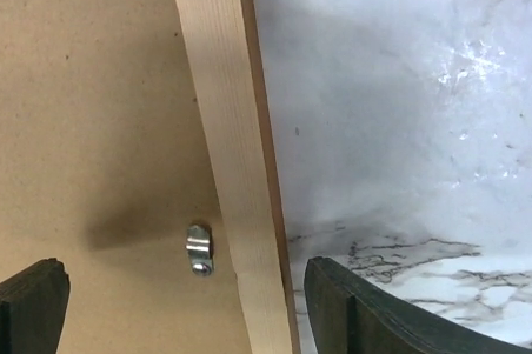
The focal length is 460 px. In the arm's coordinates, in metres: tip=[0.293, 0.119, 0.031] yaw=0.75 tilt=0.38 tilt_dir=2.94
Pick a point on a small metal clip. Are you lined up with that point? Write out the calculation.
Small metal clip: at (199, 249)
Spot straight below the gripper: (191, 254)
Error right in the image ≈ 0.003 m
Error up in the image ≈ 0.003 m
Image right, in the arm's axes = (cos(yaw), sin(yaw)) = (cos(0.75), sin(0.75)) = (0.732, 0.682)
Image up, in the arm's axes = (-sin(yaw), cos(yaw)) = (-0.682, 0.732)
Move = error right × image right + error up × image up = 0.003 × (0.732, 0.682) + 0.003 × (-0.682, 0.732) = (0.000, 0.004) m
New position = tip + move = (0.293, 0.119) + (0.000, 0.004) = (0.293, 0.123) m
Length of the move = √(0.000² + 0.004²) = 0.004 m
Lined up (within 0.02 m)? 0.004 < 0.02, so yes
